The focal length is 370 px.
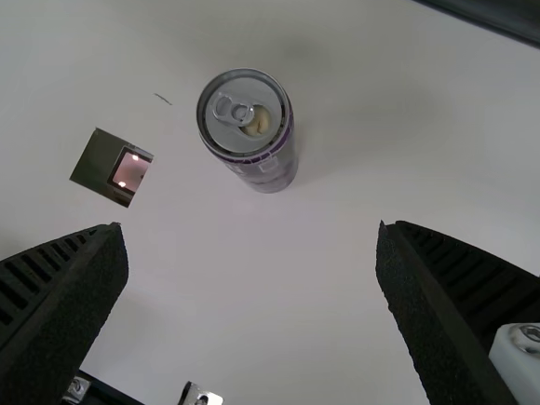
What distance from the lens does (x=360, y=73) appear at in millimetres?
361

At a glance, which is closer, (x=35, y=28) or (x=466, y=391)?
(x=466, y=391)

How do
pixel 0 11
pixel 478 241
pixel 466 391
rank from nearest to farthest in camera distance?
pixel 466 391, pixel 478 241, pixel 0 11

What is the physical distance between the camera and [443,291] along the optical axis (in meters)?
0.08

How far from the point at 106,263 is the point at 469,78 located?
372mm

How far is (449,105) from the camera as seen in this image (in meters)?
0.35

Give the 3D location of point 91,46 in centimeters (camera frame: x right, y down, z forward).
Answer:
(-18.9, -16.5, 39.1)

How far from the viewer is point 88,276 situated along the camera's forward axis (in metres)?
0.09

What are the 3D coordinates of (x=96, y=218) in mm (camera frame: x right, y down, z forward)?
(-175, 16, 372)

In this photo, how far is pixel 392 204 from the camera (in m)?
0.35

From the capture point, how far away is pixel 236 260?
0.35 meters

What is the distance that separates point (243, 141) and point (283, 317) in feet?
0.66

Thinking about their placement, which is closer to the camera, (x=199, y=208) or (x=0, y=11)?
(x=199, y=208)

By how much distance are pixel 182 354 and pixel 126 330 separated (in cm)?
6.0

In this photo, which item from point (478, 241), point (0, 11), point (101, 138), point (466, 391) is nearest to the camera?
point (466, 391)

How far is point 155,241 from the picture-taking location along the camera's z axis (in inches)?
14.31

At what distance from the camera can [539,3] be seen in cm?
31.5

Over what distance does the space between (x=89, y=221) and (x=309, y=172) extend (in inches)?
8.92

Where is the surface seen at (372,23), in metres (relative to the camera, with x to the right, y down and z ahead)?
(0.103, -0.179, 0.365)

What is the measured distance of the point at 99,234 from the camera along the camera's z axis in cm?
10.5

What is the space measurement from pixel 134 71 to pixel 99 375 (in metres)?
0.31

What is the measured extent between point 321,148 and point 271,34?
0.422 feet

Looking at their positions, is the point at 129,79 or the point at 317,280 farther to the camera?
the point at 129,79
